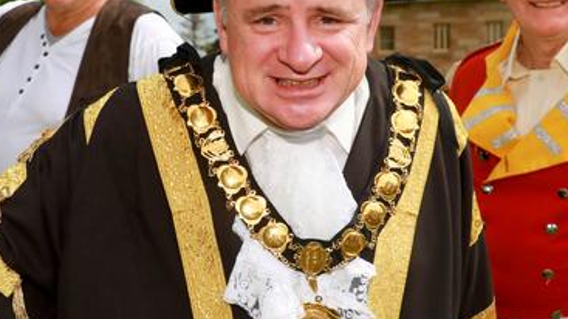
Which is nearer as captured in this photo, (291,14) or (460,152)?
(291,14)

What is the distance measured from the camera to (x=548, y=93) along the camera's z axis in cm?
297

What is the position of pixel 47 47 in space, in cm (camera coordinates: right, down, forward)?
(-93, -44, 347)

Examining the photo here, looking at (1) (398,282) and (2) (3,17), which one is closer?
(1) (398,282)

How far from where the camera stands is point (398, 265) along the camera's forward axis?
2160 millimetres

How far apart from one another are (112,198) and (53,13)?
165 cm

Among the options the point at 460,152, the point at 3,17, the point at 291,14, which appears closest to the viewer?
the point at 291,14

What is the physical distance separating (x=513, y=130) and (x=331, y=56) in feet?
3.79

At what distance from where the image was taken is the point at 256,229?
2.07 metres

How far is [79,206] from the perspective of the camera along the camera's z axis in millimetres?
2020

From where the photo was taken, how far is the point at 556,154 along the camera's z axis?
2.82 meters

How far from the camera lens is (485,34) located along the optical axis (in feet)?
111

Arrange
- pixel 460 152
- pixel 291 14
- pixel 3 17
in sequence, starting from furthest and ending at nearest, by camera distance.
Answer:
1. pixel 3 17
2. pixel 460 152
3. pixel 291 14

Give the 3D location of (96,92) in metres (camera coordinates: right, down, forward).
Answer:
(-0.69, -0.25, 3.30)

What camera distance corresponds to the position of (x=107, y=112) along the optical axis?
2159mm

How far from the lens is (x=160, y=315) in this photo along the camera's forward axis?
6.74 ft

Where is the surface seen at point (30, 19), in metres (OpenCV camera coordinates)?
(-1.04, -0.58, 3.64)

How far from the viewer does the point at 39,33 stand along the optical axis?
3539 millimetres

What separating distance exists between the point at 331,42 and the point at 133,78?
4.94ft

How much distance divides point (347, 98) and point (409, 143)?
0.22 metres

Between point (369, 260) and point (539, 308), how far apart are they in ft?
3.23

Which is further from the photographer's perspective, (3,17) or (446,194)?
(3,17)

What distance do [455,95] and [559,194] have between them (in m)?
0.64
